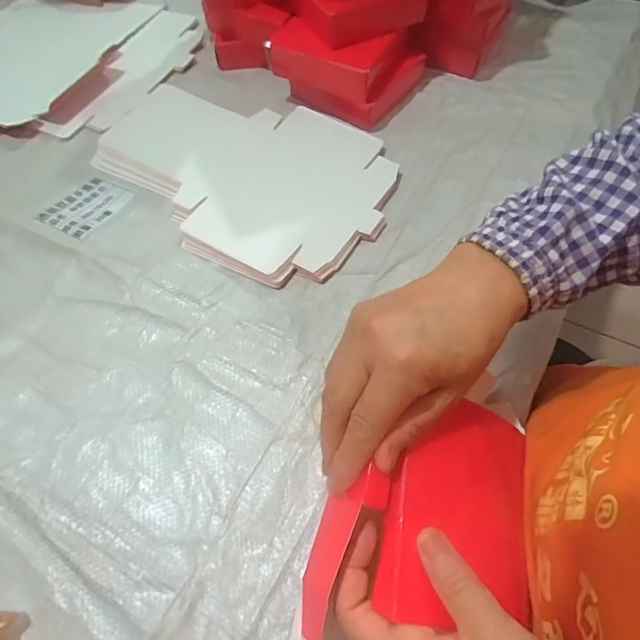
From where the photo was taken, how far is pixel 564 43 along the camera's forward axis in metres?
0.661

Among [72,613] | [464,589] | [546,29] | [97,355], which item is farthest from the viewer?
[546,29]

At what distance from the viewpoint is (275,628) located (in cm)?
34.0

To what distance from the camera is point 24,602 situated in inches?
13.96

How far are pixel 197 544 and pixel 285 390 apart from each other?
142mm

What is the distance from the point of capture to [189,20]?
0.679 metres

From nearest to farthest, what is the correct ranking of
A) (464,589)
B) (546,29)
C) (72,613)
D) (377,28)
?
(464,589) → (72,613) → (377,28) → (546,29)

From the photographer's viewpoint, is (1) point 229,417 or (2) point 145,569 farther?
(1) point 229,417

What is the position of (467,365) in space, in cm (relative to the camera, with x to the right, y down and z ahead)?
(7.8, 2.4, 24.9)

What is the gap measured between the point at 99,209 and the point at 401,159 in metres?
0.354

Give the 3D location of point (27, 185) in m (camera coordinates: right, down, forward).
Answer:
(-0.338, -0.155, 0.544)

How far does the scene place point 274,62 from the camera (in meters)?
0.582

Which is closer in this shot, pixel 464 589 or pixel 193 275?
pixel 464 589

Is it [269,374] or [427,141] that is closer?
[269,374]

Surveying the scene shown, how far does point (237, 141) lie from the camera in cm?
57.5

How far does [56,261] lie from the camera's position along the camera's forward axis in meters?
0.491

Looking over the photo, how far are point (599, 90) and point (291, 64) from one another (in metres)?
0.413

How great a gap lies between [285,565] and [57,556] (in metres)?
0.177

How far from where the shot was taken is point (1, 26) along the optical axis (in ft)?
2.178

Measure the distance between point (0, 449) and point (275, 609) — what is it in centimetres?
26.7

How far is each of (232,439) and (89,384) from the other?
14.9cm

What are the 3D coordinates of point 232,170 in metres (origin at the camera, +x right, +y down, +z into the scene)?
(-0.104, -0.177, 0.560)

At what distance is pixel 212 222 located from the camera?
20.42 inches
